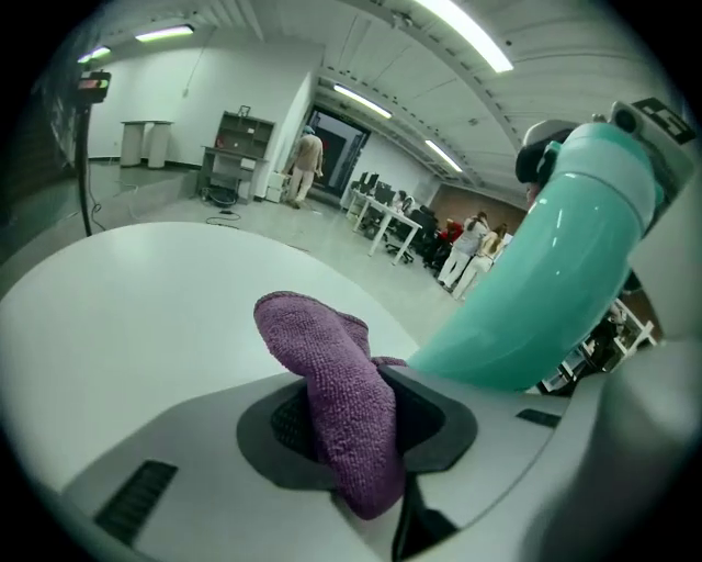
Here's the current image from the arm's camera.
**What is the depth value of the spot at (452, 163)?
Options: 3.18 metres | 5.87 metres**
3.18 metres

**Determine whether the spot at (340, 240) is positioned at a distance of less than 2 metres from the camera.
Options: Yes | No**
No

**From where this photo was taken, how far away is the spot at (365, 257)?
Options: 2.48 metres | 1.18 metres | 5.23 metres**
2.48 metres

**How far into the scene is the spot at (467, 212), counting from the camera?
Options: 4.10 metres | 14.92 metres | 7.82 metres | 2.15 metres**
4.10 metres

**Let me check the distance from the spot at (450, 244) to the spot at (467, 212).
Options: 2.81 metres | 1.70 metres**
1.70 metres

